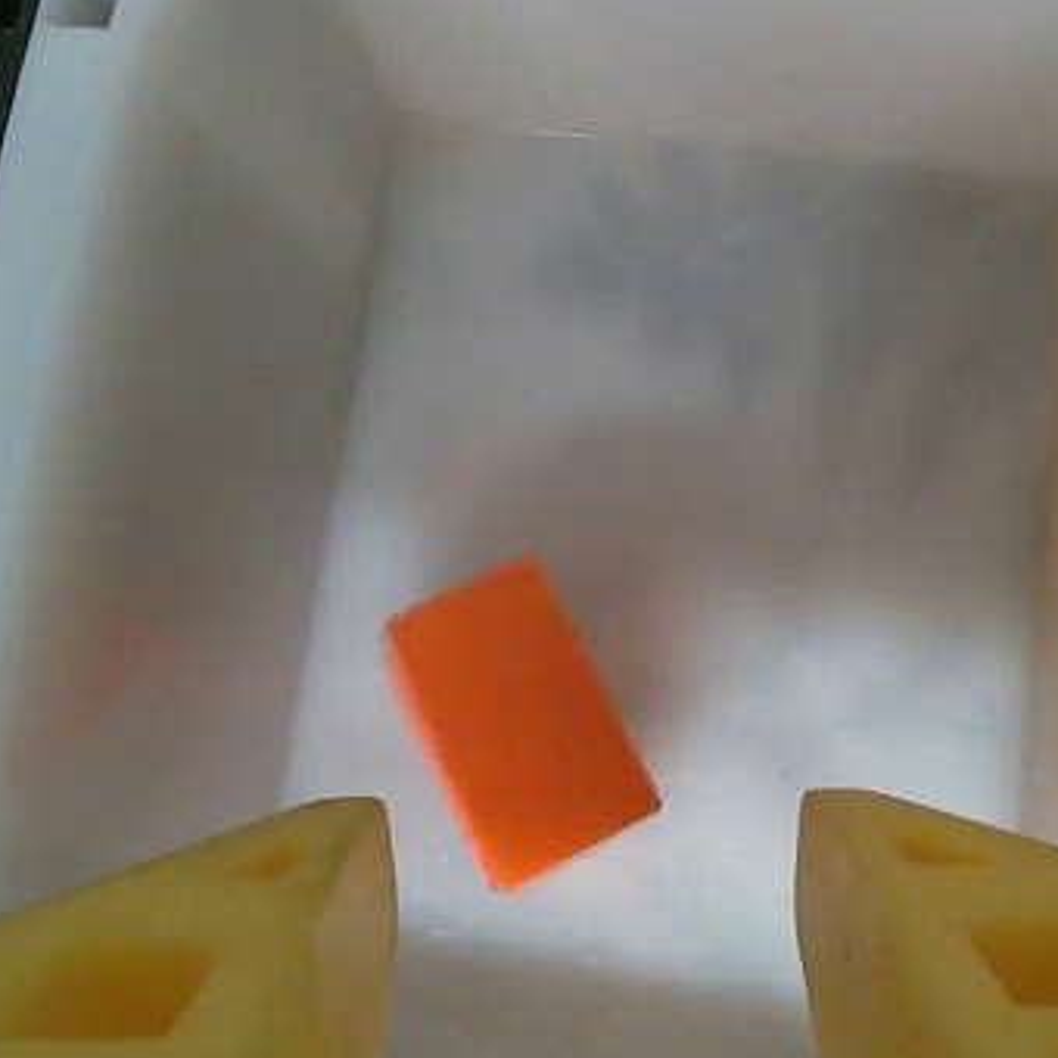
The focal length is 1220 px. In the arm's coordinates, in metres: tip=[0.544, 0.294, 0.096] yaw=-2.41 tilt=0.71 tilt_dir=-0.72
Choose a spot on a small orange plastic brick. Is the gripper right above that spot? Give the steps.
Small orange plastic brick: at (543, 770)
Spot straight below the gripper: (630, 811)
Error right in the picture ≈ -0.009 m
Error up in the picture ≈ 0.004 m
Picture right, in the arm's axes = (cos(yaw), sin(yaw)) = (cos(-2.41), sin(-2.41)) = (-0.744, -0.668)
Picture up, in the arm's axes = (-sin(yaw), cos(yaw)) = (0.668, -0.744)
Move = error right × picture right + error up × picture up = -0.009 × (-0.744, -0.668) + 0.004 × (0.668, -0.744) = (0.009, 0.003) m
New position = tip + move = (0.544, 0.294) + (0.009, 0.003) = (0.553, 0.297) m
Distance to move = √(0.009² + 0.003²) = 0.009 m
Lined up (within 0.02 m)? 0.009 < 0.02, so yes
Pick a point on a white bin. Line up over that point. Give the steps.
White bin: at (832, 178)
Spot straight below the gripper: (630, 811)
Error right in the picture ≈ 0.030 m
Error up in the picture ≈ 0.086 m
Picture right, in the arm's axes = (cos(yaw), sin(yaw)) = (cos(-2.41), sin(-2.41)) = (-0.744, -0.668)
Picture up, in the arm's axes = (-sin(yaw), cos(yaw)) = (0.668, -0.744)
Move = error right × picture right + error up × picture up = 0.030 × (-0.744, -0.668) + 0.086 × (0.668, -0.744) = (0.035, -0.084) m
New position = tip + move = (0.544, 0.294) + (0.035, -0.084) = (0.579, 0.210) m
Distance to move = √(0.035² + (-0.084)²) = 0.091 m
Lined up to begin with (within 0.02 m)? 0.091 ≥ 0.02, so no
